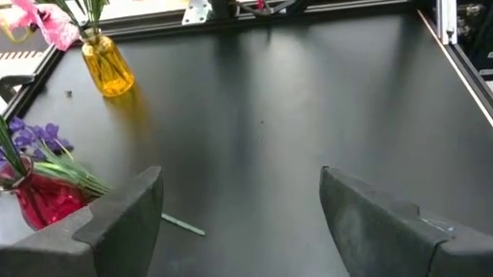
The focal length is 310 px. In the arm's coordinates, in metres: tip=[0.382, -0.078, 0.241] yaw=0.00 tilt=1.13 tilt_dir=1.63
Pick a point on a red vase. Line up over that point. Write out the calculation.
Red vase: at (51, 197)
Spot straight below the gripper: below the picture
Error right in the picture ≈ -0.231 m
Error up in the picture ≈ 0.130 m
Picture right, in the arm's axes = (cos(yaw), sin(yaw)) = (cos(0.00), sin(0.00)) = (1.000, 0.000)
Picture up, in the arm's axes = (-sin(yaw), cos(yaw)) = (0.000, 1.000)
Move = error right * picture right + error up * picture up = -0.231 * (1.000, 0.000) + 0.130 * (0.000, 1.000) = (-0.231, 0.130) m
Goal = tip + move = (0.382, -0.078) + (-0.231, 0.130) = (0.151, 0.052) m
Length of the move = sqrt((-0.231)^2 + 0.130^2) = 0.265 m
Already lined up (within 0.02 m)? 0.265 >= 0.02, so no
